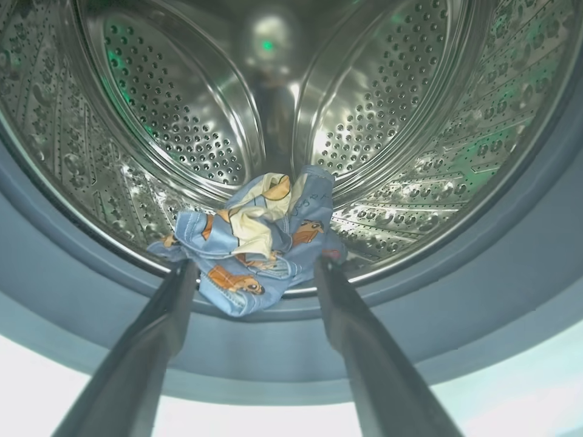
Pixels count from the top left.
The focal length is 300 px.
Which is nearer to the camera, would you say: the clothes at (x=255, y=242) or the point at (x=23, y=221)? Reply in plain English.
The point at (x=23, y=221) is the nearer one.

I need to know: is the point at (x=378, y=272) over 4.1 inches from the camera? Write 1 for yes and 0 for no.
1

The point at (x=543, y=321) and the point at (x=305, y=233): which one is nearer to the camera? Reply in plain English.
The point at (x=543, y=321), it seems.

Tell me the distance between the point at (x=568, y=237) and the clothes at (x=255, y=242). Reply in plain English.
It's about 7.4 inches.

Find the distance between the point at (x=505, y=315) and the camera. Reply in plain English.
Looks like 6.4 inches.

What's the distance to the point at (x=568, y=237) from the camera position? Reply in plain English.
It's roughly 5.8 inches from the lens.

Camera-to-point at (x=482, y=371) range? Reply in plain English.
Close to 6.3 inches.

